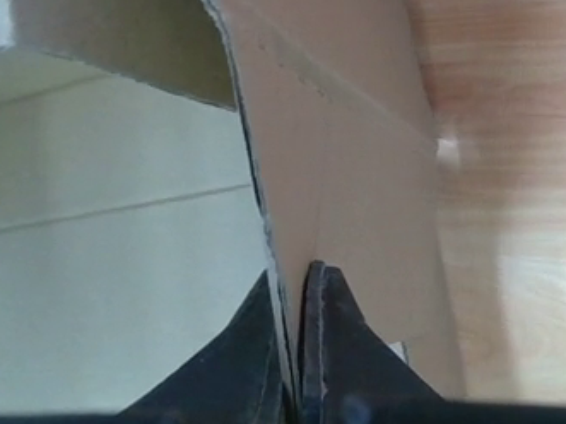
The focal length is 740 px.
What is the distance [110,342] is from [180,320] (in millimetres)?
42

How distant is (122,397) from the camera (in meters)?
0.349

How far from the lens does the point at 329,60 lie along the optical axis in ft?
0.560

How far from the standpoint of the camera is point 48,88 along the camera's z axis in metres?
0.334

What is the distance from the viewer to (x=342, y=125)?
6.82 inches

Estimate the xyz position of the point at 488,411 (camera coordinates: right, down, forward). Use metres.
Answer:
(0.010, 0.009, 0.035)

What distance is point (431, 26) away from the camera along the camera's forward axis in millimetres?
261

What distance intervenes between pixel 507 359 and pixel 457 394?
23mm

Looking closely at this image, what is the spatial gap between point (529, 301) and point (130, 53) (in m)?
0.196

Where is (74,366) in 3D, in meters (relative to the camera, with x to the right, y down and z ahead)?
(-0.100, 0.075, 0.357)

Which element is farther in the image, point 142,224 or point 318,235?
point 142,224

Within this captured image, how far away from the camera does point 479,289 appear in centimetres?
27.3

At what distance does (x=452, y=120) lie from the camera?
0.870 ft

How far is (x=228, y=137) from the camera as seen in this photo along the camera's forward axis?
0.301m

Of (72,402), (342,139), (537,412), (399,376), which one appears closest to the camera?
(537,412)

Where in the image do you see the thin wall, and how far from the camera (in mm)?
(330, 171), 158 mm

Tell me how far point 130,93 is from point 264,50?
19.7 cm

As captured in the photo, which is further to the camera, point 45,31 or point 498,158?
point 498,158
